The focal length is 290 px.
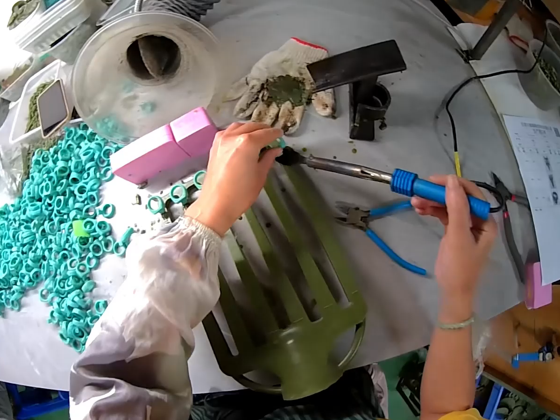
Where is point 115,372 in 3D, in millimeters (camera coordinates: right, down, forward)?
(-155, 154, 210)

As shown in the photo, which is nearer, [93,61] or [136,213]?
[93,61]

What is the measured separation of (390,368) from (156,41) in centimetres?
130.6

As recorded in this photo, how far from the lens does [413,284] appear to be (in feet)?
1.182

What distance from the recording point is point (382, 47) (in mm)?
322

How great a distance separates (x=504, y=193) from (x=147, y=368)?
574mm

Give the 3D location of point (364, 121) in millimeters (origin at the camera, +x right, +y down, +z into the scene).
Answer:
(131, -137, 417)

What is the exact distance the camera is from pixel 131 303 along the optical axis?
0.791ft

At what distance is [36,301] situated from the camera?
1.358 feet

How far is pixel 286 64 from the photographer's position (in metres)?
0.448

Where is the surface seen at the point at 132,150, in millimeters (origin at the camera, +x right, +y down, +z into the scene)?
(-209, -91, 371)

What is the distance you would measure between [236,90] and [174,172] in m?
0.170

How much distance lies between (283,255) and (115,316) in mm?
229

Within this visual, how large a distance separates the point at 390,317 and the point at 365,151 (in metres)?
0.238

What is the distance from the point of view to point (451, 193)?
0.773ft

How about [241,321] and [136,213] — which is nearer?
[241,321]

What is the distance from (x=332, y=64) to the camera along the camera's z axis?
363 millimetres

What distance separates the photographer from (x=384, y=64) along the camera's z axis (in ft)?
1.108

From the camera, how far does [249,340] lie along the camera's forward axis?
0.327m

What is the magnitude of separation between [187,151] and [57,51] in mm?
517
